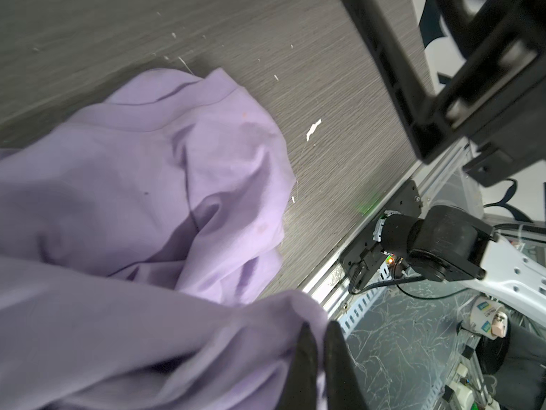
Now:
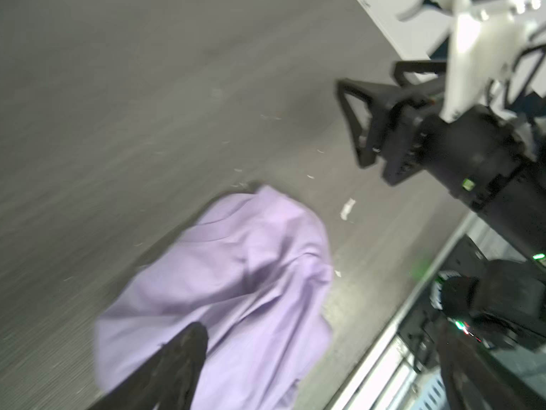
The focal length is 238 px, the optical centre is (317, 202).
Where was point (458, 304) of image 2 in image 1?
[397, 239]
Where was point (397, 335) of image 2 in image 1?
[338, 262]
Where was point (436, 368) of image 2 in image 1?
[365, 291]
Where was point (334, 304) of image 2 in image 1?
[285, 229]
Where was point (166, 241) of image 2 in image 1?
[46, 116]
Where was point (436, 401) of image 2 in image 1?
[358, 314]
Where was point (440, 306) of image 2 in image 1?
[378, 239]
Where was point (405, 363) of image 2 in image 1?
[340, 286]
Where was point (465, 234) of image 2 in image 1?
[411, 178]
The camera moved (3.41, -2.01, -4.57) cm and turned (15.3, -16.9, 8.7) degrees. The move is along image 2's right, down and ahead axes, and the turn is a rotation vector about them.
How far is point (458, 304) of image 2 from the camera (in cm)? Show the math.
Same point in image 1: (397, 239)
Lens distortion: small, but non-square pixels can throw off triangulation
Estimated depth: about 31.6 cm
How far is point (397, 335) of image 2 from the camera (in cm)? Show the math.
Same point in image 1: (338, 262)
Lens distortion: small, but non-square pixels can throw off triangulation
Estimated depth: about 34.6 cm
